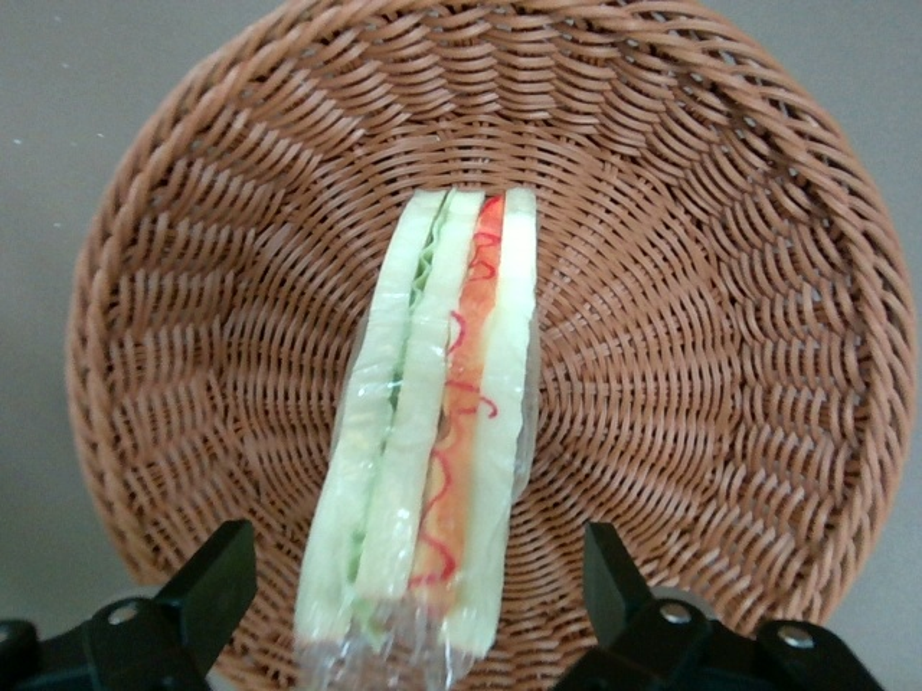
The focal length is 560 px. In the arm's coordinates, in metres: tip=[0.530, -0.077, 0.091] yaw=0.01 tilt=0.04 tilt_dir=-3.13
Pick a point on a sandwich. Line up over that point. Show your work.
Sandwich: pixel (434, 445)
Spot straight below the gripper: (423, 531)
Error right in the image ≈ 0.005 m
Error up in the image ≈ 0.030 m
Image right, in the arm's axes = (cos(yaw), sin(yaw)) = (cos(0.01), sin(0.01)) = (1.000, 0.010)
Image up, in the arm's axes = (-sin(yaw), cos(yaw)) = (-0.010, 1.000)
Move = error right × image right + error up × image up = 0.005 × (1.000, 0.010) + 0.030 × (-0.010, 1.000) = (0.005, 0.030) m
New position = tip + move = (0.530, -0.077) + (0.005, 0.030) = (0.535, -0.047) m
Length of the move = √(0.005² + 0.030²) = 0.030 m
Lined up to begin with (within 0.02 m)? 0.030 ≥ 0.02, so no
